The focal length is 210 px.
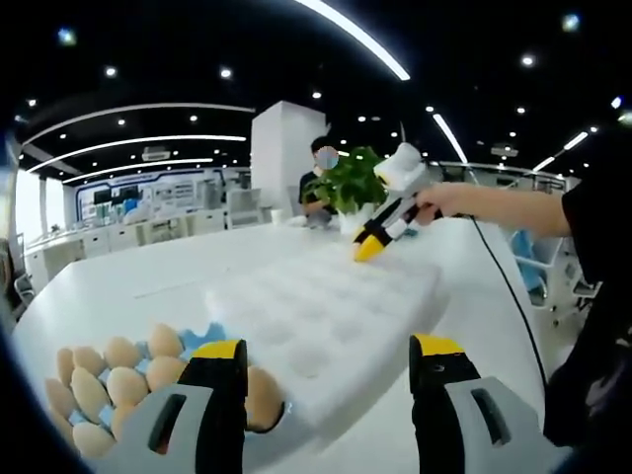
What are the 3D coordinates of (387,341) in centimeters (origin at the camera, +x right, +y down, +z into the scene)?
(6.2, 9.6, 18.2)

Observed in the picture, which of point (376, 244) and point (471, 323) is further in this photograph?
point (376, 244)

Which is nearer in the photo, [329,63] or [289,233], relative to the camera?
[289,233]

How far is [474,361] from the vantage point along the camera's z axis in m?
0.152

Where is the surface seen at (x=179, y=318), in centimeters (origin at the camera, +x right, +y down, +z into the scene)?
(-21.4, 11.3, 24.2)

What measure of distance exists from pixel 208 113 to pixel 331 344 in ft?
15.813

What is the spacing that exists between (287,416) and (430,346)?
0.332ft

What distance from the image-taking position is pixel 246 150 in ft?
16.872

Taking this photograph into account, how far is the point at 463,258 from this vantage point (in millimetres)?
479

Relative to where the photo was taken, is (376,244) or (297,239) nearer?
(376,244)

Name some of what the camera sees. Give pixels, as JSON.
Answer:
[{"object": "egg tray", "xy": [142, 365]}]

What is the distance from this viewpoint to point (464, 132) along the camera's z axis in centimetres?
383.8

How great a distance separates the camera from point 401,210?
316 millimetres

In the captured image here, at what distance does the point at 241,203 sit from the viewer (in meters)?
2.825

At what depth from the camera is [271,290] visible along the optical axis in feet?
0.947

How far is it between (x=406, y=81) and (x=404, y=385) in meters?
3.395

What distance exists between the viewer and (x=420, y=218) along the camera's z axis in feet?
1.130

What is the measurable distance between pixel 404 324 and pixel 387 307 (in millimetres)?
38
